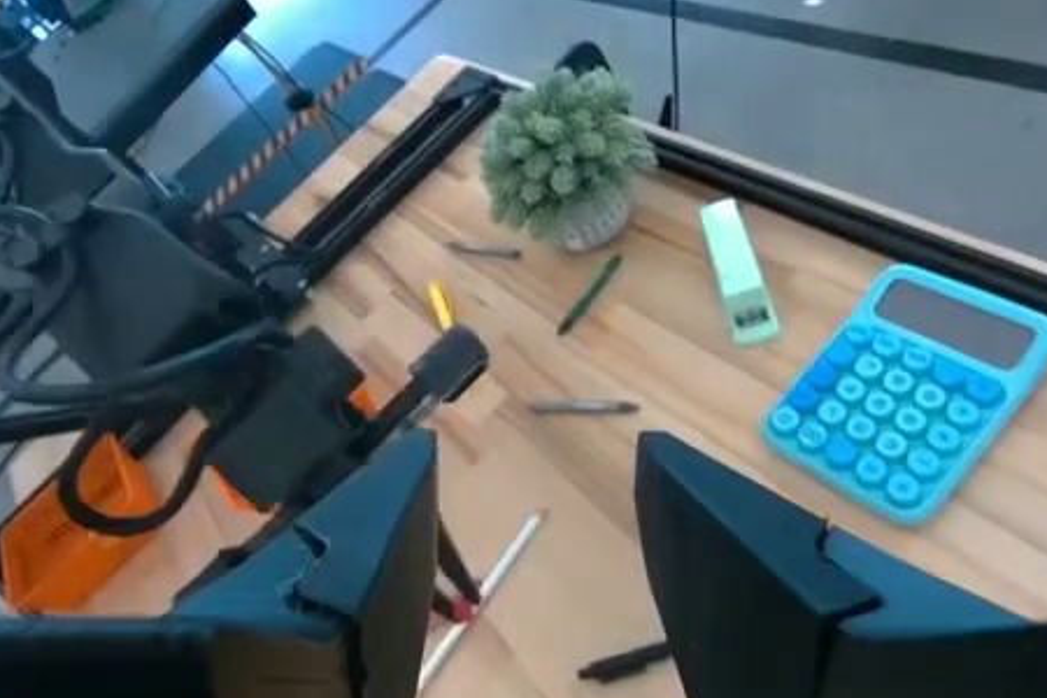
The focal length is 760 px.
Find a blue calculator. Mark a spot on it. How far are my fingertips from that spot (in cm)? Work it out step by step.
Where the fingertips would meet: pixel (544, 460), depth ≈ 10.9 cm
Blue calculator: pixel (915, 385), depth ≈ 46.4 cm
Forward = object depth − fingertip depth = 46.4 − 10.9 = 35.5 cm
Right of the fingertips ≈ 26.5 cm
Down from the fingertips ≈ 1.5 cm
Straight-line distance = √(forward² + right² + down²) = √(35.5² + 26.5² + 1.5²) = 44.3 cm
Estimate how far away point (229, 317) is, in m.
0.32
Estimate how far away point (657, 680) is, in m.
0.46
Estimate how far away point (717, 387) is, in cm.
54.9
